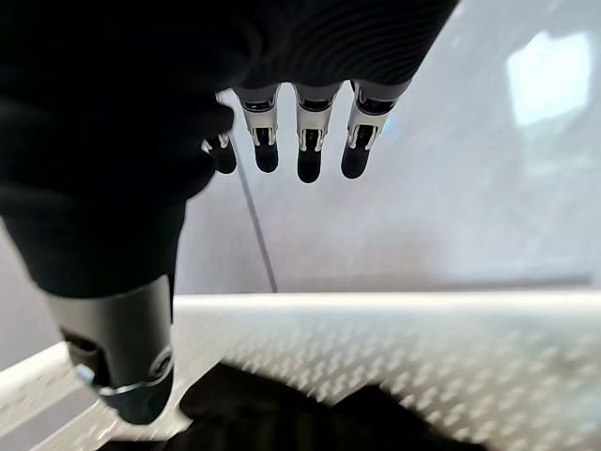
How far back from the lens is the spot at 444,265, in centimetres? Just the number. 46.9
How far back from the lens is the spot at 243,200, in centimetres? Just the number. 61.7
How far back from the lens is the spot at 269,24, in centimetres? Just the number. 5.2
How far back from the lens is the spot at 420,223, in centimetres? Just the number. 47.5
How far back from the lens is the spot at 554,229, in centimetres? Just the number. 39.1
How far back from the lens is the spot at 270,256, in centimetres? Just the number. 62.6
